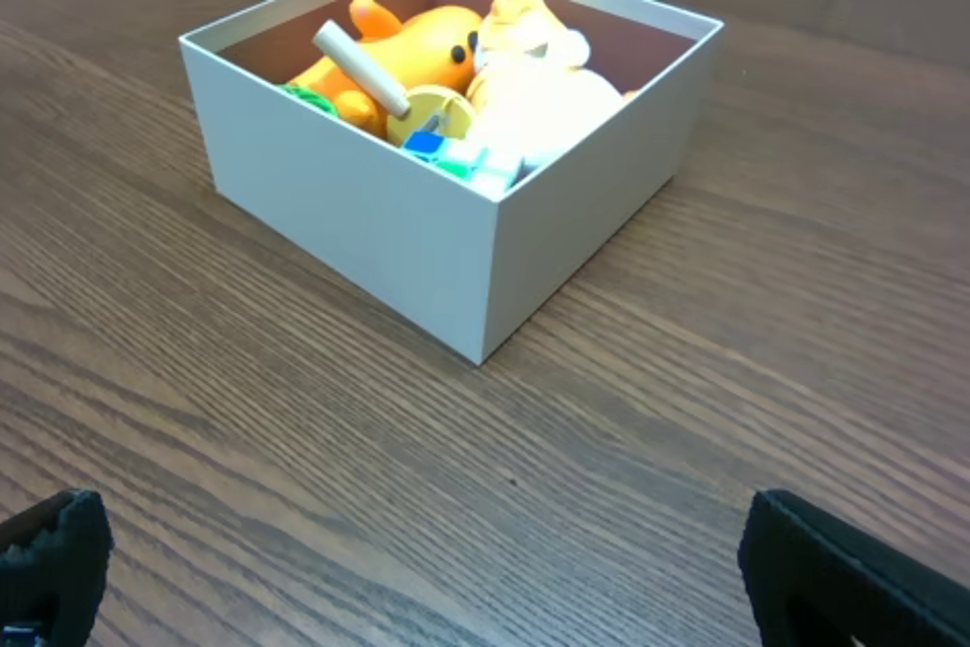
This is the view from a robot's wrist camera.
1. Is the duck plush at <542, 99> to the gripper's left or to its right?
Right
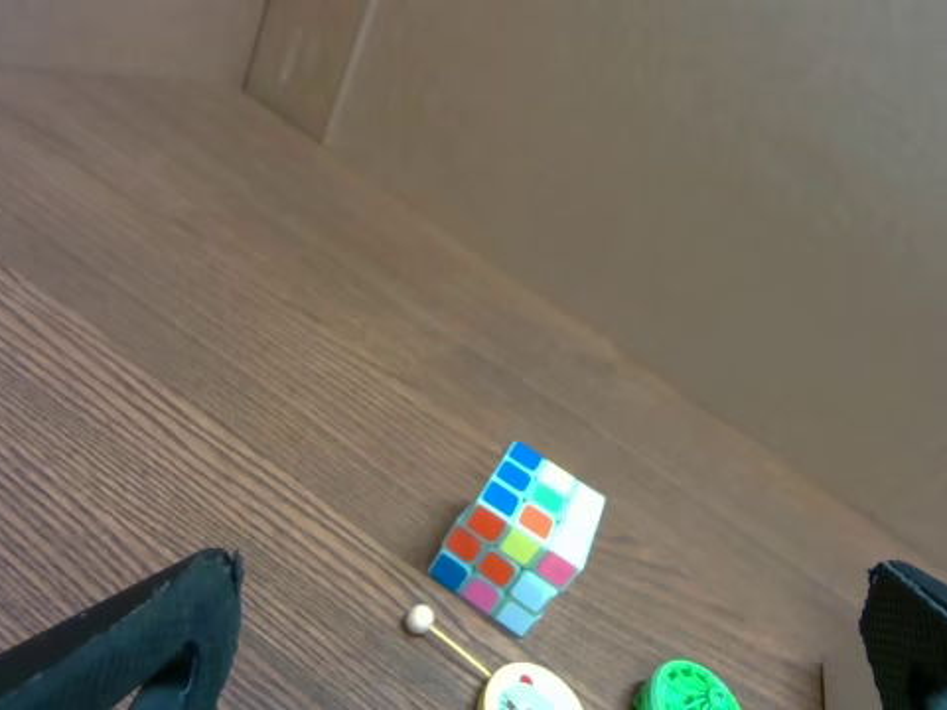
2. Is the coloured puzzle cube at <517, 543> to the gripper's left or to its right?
Left
